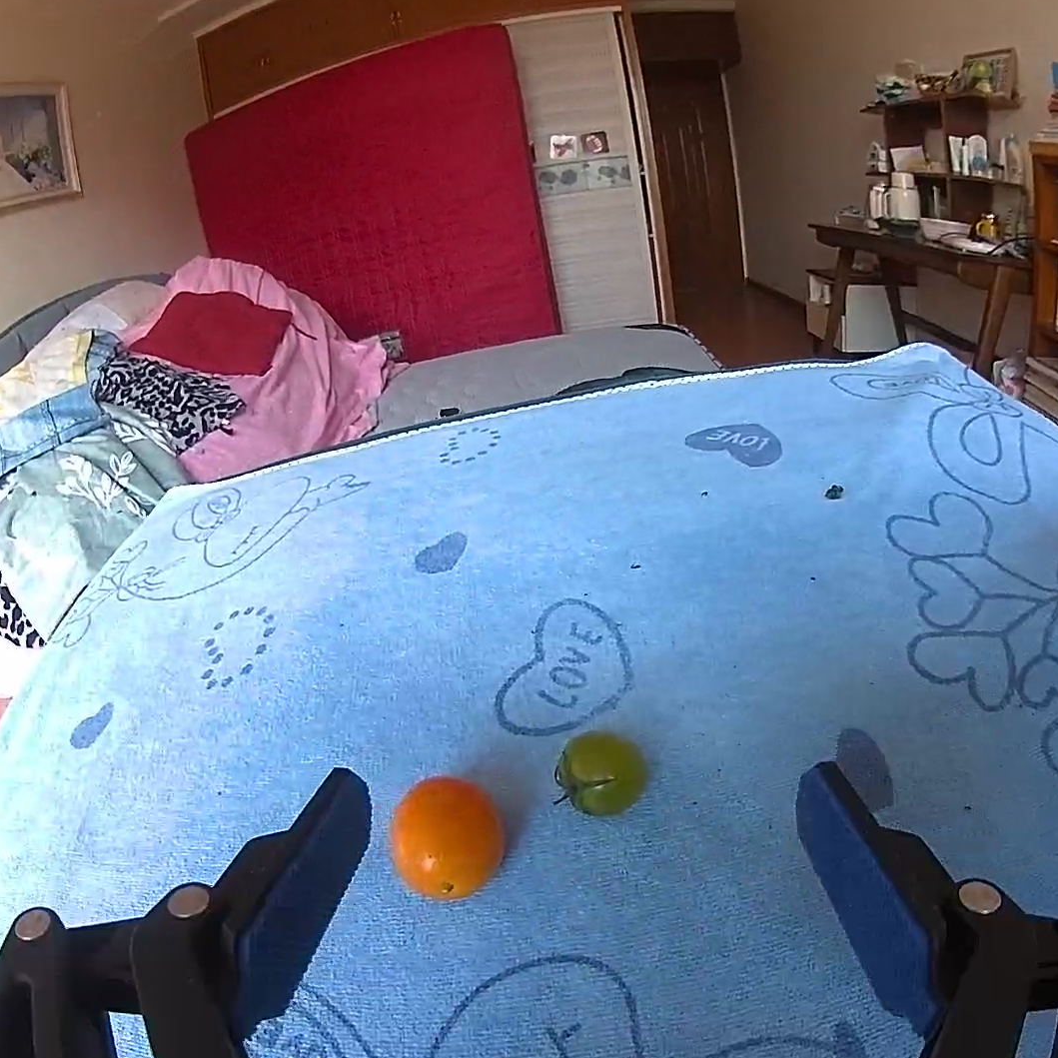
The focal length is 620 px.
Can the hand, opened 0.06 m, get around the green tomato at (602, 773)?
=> yes
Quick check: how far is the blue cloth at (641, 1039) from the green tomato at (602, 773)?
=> 0.086 m
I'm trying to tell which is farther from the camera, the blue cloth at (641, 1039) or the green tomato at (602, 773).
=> the green tomato
